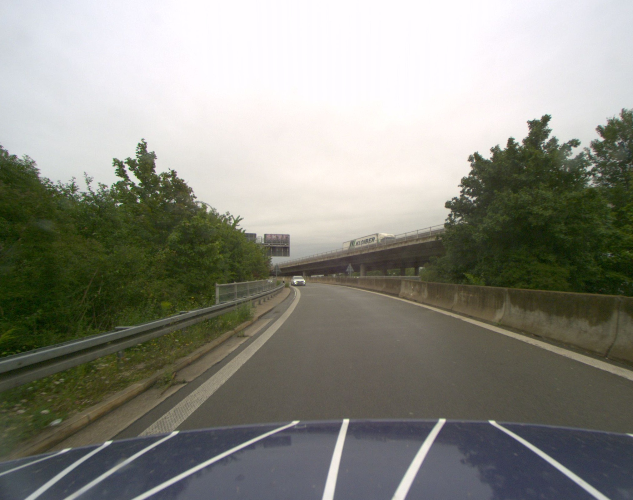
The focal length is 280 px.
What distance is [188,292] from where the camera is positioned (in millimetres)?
12802

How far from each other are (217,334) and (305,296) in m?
14.7

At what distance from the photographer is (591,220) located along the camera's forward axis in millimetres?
8284

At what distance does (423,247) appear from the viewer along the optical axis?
126 feet

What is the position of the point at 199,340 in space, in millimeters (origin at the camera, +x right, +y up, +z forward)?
(-2825, -2242, 7174)

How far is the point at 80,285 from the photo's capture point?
23.4 ft

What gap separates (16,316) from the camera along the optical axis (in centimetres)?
612

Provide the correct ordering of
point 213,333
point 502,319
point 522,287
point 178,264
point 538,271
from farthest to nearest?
point 178,264
point 522,287
point 538,271
point 213,333
point 502,319

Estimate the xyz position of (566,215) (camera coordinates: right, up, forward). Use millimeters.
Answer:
(7810, 1093, 8206)

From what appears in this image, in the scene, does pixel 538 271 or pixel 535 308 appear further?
pixel 538 271

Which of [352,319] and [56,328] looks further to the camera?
[352,319]

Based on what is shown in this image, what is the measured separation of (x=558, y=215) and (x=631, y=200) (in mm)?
4926

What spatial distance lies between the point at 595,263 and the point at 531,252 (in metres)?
3.90

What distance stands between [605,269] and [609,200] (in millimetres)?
3134

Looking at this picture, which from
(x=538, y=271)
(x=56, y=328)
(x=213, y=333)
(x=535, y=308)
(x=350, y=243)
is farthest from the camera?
(x=350, y=243)

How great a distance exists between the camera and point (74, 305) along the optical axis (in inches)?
274

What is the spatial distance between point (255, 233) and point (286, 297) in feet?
123

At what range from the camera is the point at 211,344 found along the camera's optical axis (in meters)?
6.95

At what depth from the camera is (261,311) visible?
42.1ft

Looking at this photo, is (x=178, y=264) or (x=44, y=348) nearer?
(x=44, y=348)

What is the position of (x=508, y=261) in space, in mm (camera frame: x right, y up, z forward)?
(7031, -417, 9684)

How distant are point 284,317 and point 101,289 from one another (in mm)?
5854

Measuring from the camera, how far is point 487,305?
775 centimetres
